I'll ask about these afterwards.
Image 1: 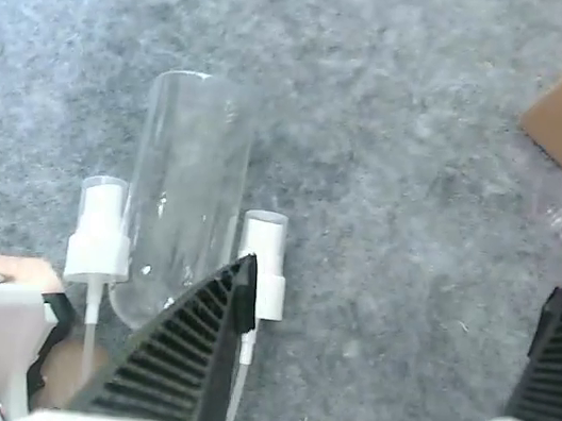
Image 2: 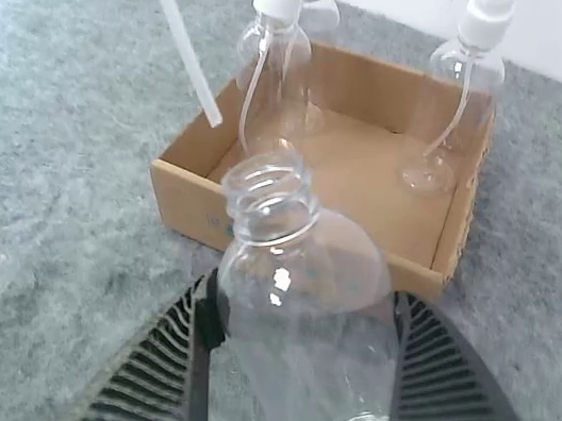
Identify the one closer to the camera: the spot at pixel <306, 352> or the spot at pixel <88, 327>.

The spot at pixel <306, 352>.

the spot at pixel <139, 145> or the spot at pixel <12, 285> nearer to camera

The spot at pixel <12, 285>.

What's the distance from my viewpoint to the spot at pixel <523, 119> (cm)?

36.7 cm.

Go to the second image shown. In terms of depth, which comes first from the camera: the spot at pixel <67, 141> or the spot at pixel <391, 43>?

The spot at pixel <67, 141>.

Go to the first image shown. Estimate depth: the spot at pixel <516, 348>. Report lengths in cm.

18.7 cm.

